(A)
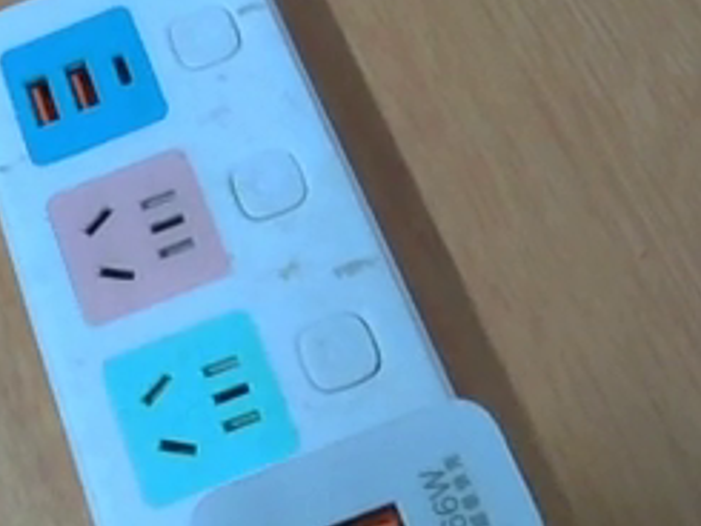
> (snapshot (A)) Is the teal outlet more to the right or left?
Left.
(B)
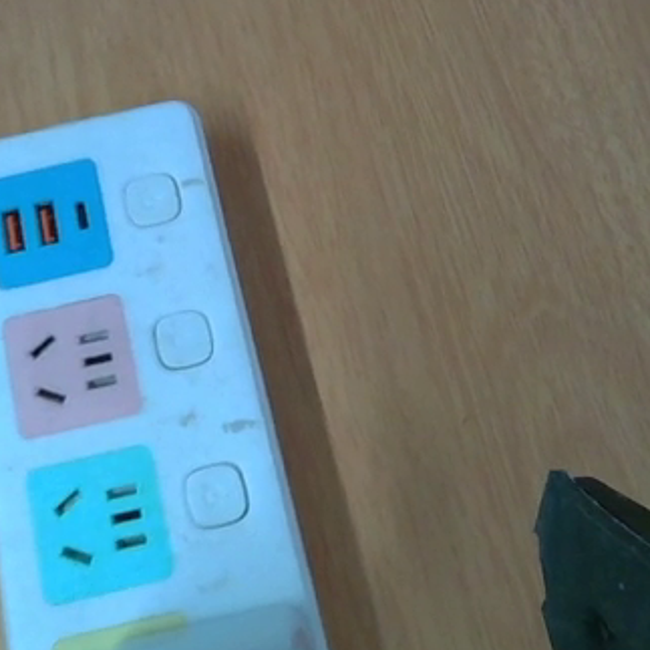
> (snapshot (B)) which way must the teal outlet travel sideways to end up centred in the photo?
Right.
